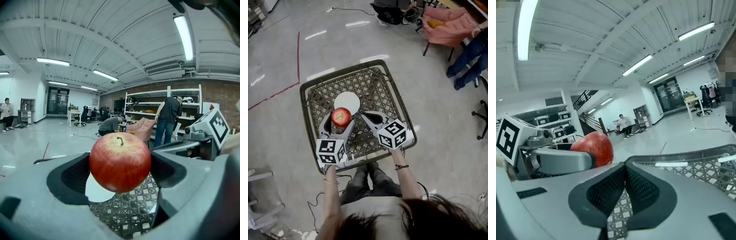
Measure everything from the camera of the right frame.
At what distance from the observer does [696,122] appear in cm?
231.2

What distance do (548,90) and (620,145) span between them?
3.325 m

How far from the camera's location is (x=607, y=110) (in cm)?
566.1

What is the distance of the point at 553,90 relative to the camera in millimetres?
2750

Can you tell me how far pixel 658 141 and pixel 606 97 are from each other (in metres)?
4.058

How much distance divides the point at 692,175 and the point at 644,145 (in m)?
2.448

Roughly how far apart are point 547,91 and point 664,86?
5.952 meters

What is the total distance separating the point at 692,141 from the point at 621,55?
321.1cm

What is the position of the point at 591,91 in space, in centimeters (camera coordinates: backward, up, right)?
(-624.2, 202.4, -175.5)

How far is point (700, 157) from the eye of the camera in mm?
280

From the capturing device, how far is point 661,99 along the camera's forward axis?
201.25 inches

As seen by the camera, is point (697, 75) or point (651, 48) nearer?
point (651, 48)

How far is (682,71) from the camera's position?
165.38 inches

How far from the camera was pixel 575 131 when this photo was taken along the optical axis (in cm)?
251.9

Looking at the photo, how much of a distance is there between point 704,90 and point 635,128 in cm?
395.4

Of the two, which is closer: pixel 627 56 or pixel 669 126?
pixel 627 56

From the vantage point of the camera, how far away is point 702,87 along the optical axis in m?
2.555

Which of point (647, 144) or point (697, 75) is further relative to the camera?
point (697, 75)

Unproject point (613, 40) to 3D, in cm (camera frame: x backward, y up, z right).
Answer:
(-168.2, 184.7, -10.4)

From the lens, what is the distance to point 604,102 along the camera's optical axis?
5.715 metres

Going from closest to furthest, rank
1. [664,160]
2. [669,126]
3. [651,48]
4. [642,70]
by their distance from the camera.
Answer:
[664,160] < [651,48] < [669,126] < [642,70]

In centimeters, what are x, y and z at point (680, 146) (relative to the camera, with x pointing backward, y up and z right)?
(-155.2, -57.6, 133.3)

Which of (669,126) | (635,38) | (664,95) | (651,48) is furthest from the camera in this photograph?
(664,95)
